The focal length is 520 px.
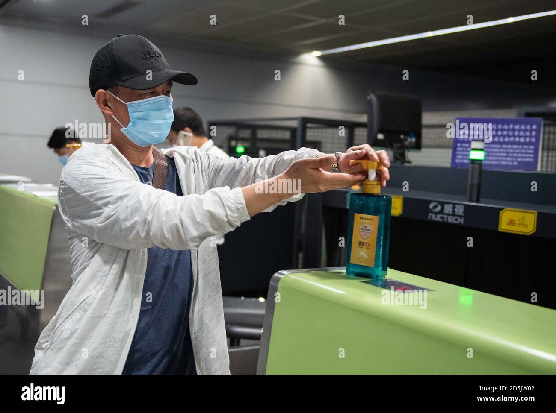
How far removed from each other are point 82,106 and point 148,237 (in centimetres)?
633

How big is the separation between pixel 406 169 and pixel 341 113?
6.02 m

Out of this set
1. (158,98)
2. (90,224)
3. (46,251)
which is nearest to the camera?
(90,224)

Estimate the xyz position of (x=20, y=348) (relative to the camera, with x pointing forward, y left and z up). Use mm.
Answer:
(2635, 1296, -714)

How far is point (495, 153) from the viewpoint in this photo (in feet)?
9.57

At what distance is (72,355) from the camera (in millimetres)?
1027

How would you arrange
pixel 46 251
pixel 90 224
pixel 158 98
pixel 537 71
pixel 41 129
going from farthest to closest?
1. pixel 537 71
2. pixel 41 129
3. pixel 46 251
4. pixel 158 98
5. pixel 90 224

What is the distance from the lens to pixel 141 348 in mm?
1102

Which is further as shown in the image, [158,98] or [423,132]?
[423,132]

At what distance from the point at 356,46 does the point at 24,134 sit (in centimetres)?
462

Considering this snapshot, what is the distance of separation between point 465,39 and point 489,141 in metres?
4.62

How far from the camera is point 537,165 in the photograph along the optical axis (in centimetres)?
276

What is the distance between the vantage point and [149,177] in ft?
3.92

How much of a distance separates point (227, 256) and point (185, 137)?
1.05m

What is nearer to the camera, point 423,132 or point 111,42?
point 111,42

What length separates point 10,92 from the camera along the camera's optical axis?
6.29 metres

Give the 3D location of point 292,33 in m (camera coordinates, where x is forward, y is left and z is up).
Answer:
(6.73, -0.18, 2.23)

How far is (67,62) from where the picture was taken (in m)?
6.54

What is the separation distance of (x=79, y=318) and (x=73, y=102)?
20.4ft

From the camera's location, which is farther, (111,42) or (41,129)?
(41,129)

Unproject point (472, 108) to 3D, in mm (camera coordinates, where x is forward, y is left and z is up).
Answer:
(9266, -3445, 1739)

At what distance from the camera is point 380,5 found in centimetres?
528

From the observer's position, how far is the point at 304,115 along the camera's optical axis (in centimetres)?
845
